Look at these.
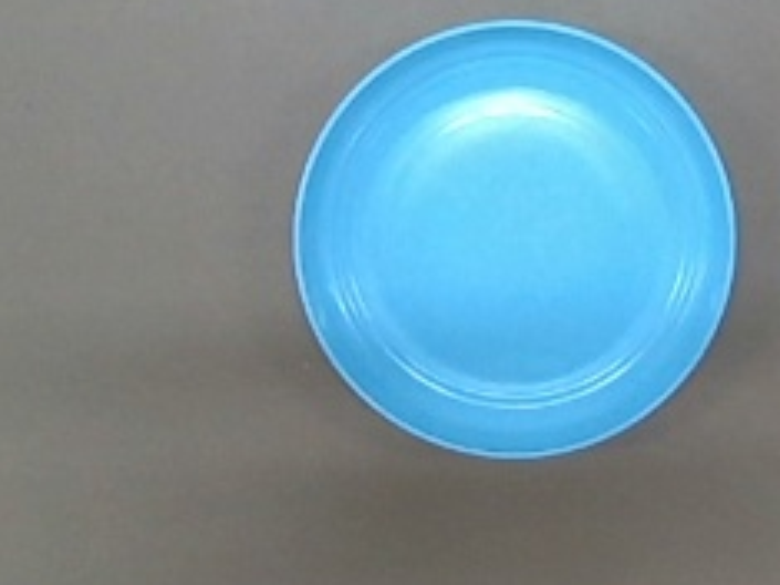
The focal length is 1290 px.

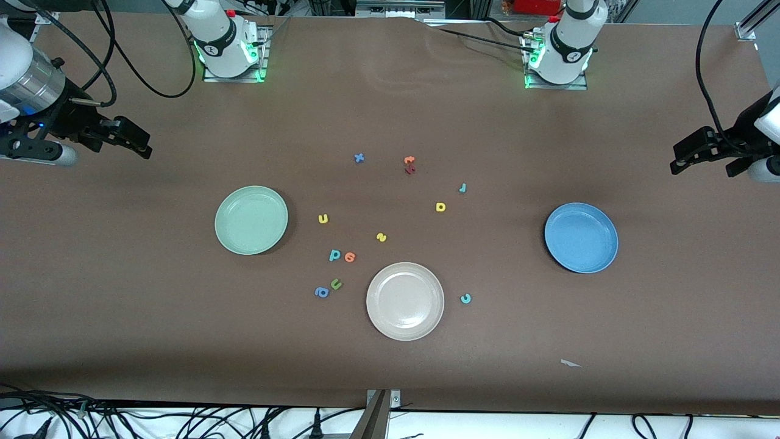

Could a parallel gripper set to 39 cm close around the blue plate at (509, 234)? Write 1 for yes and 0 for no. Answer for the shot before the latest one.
1
